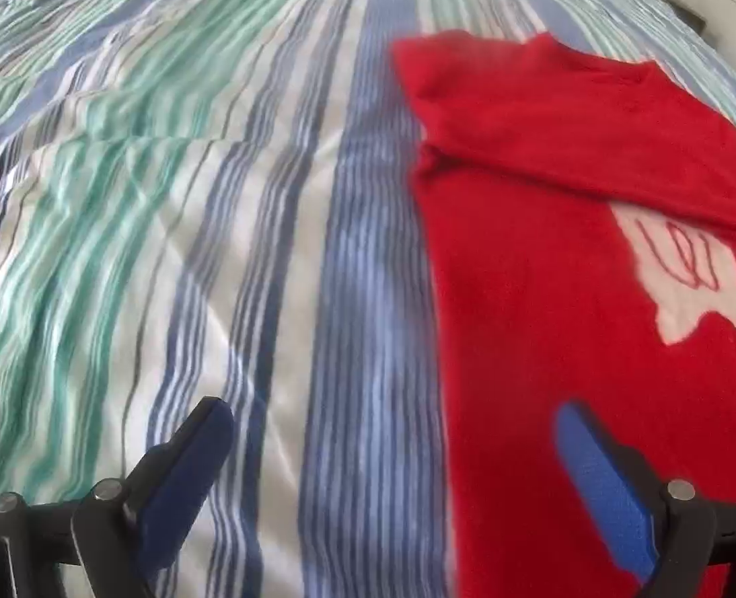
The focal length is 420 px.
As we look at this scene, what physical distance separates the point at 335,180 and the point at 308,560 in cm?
17.3

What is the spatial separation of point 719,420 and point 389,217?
0.646 feet

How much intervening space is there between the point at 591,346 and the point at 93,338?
0.215m

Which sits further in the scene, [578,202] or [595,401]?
[578,202]

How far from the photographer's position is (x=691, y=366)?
0.519ft

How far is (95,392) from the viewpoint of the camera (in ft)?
0.449

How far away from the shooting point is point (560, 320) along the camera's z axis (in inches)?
6.66

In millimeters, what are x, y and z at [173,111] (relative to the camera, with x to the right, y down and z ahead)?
(-125, -117, 223)

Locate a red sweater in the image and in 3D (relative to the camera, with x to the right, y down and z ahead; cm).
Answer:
[531,311], at (7.1, 0.6, 17.1)

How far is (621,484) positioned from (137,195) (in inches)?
9.04

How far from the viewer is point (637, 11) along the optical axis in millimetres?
547

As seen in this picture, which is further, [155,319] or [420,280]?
[420,280]

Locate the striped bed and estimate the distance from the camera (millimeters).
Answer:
[161, 243], 174 millimeters

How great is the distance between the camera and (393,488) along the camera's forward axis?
134mm

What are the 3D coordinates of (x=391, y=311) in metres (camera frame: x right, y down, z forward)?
(0.010, 0.005, 0.172)

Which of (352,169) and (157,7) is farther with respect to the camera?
(157,7)

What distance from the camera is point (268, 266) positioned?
0.578ft

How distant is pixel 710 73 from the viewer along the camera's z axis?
408 millimetres

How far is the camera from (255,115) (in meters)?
0.229
